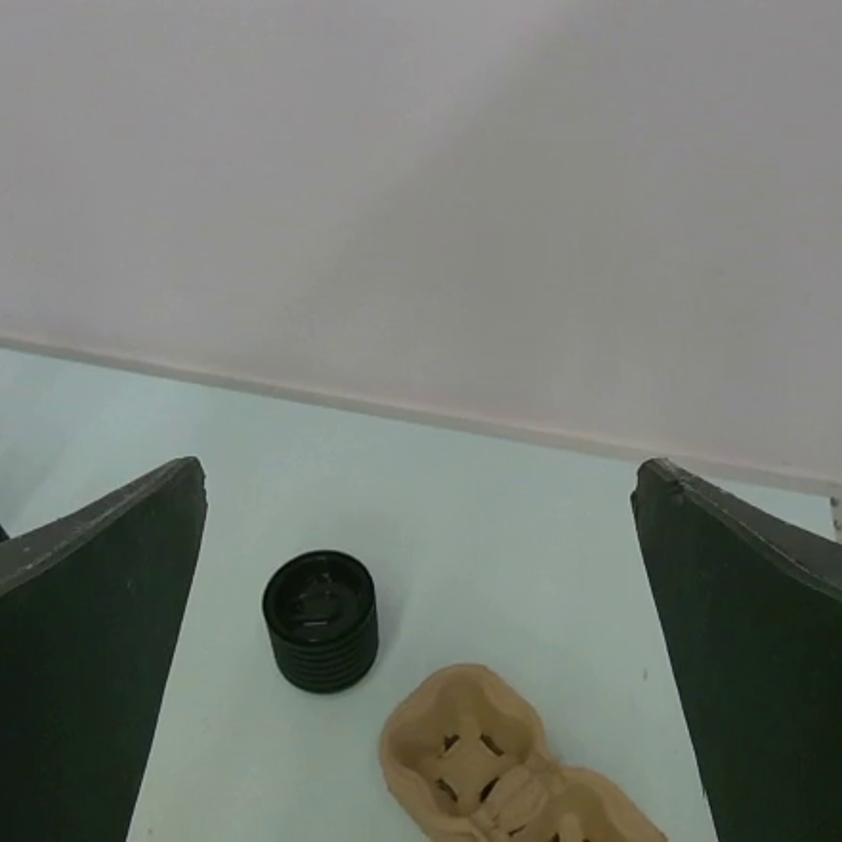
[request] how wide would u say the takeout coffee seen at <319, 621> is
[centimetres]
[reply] 8.6 cm
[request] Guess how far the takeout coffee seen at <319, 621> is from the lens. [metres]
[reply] 0.603 m
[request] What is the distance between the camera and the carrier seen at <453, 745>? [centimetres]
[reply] 55.6 cm
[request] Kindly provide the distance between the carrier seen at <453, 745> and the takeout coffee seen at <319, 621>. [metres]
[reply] 0.140 m
